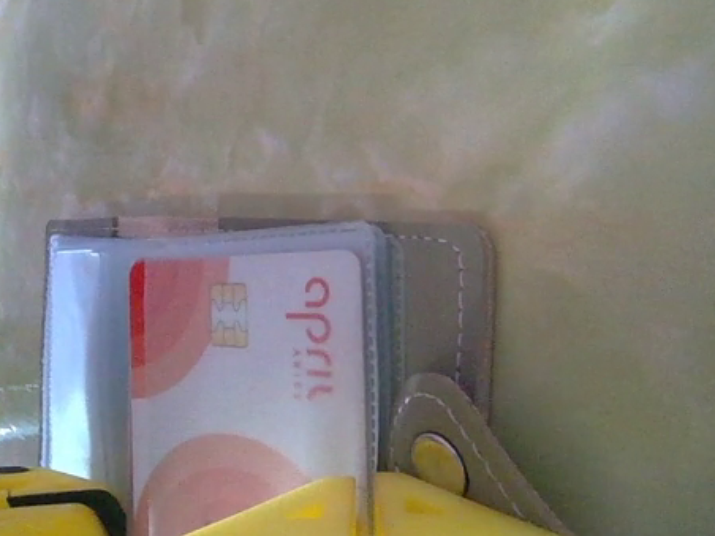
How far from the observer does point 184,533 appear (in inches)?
4.60

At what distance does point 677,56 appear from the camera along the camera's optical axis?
0.226ft

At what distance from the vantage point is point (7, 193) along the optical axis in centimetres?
24.2

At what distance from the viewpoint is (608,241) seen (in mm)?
75

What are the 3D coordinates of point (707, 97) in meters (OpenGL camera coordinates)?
(0.038, 0.019, -0.067)

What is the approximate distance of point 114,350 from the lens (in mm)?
149

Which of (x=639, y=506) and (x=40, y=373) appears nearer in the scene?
(x=639, y=506)

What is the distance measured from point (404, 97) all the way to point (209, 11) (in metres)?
0.063

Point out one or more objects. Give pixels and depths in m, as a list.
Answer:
- card holder (445,296): 0.093 m
- pale credit card (247,361): 0.106 m

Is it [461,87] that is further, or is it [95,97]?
[95,97]

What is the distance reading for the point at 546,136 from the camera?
0.264 feet

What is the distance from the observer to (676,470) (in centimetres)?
7.1

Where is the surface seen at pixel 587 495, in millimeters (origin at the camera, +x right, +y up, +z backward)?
(29, -29, -78)

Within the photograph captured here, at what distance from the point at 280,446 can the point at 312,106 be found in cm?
6.0

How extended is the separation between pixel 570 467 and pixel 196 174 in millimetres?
101

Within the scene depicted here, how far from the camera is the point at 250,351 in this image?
4.15 inches

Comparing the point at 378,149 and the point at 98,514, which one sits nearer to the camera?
the point at 378,149

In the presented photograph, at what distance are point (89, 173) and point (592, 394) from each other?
0.160m
